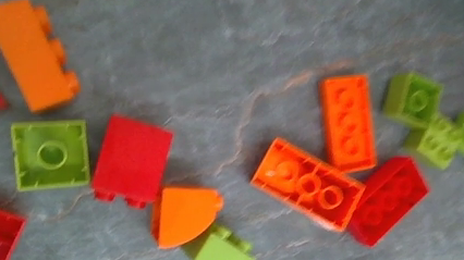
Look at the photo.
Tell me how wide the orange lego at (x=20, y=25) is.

0.9 inches

